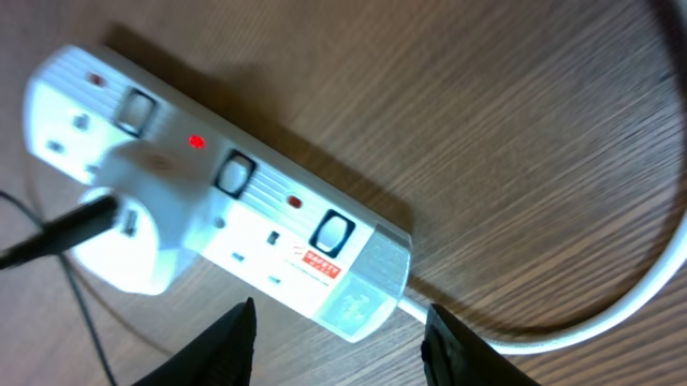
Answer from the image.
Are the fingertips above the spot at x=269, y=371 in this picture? Yes.
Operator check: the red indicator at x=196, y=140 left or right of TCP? Easy: left.
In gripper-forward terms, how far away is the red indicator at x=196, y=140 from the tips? About 8.4 centimetres along the axis.
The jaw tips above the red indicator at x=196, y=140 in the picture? No.
